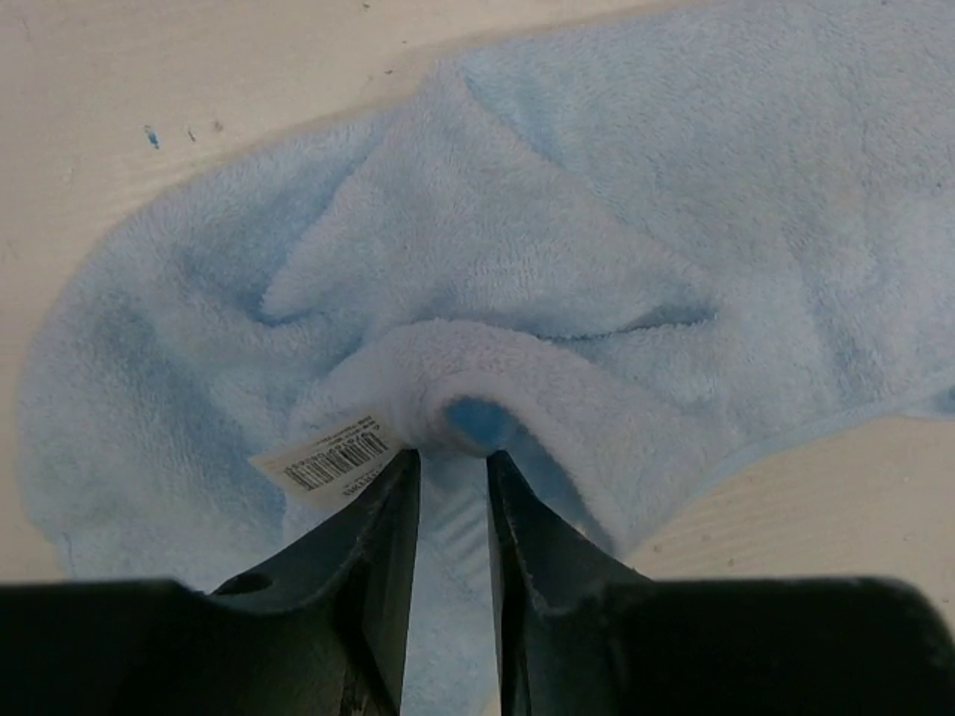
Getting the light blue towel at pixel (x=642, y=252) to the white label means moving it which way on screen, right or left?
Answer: left
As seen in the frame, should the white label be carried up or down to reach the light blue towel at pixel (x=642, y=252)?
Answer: up
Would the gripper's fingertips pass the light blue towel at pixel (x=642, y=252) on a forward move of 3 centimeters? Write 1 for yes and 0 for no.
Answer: 0
